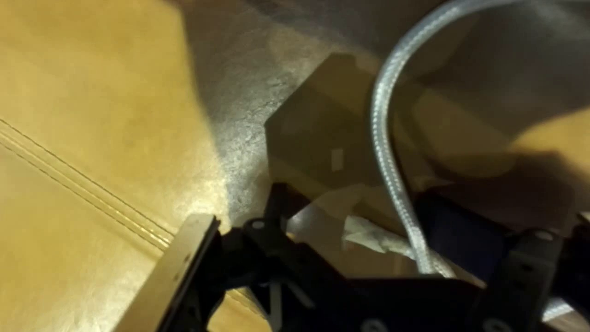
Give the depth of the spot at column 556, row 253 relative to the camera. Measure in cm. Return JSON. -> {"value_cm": 10.6}
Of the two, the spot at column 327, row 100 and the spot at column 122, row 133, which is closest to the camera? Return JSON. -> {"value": "spot at column 327, row 100"}
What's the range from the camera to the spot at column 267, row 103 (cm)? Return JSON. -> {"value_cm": 14.5}
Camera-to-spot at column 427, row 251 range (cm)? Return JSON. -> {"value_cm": 14.8}
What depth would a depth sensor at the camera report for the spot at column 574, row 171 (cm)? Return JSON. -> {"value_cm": 13.1}
